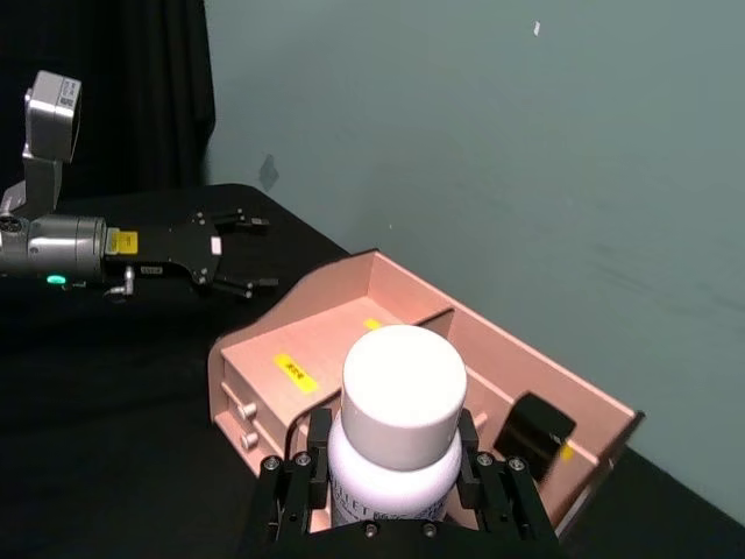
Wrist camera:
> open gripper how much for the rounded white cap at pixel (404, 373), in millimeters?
Edge to edge, the rounded white cap at pixel (404, 373) spans 31mm.
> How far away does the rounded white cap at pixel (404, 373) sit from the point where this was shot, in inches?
The camera sees the rounded white cap at pixel (404, 373) at a depth of 4.9in.
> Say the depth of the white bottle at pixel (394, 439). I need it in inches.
From the viewpoint of this photo, the white bottle at pixel (394, 439) is 4.6in away.
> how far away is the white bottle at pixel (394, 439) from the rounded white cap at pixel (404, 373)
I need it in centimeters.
The actual distance between the rounded white cap at pixel (404, 373) and the white bottle at pixel (394, 439) is close to 1.8cm.
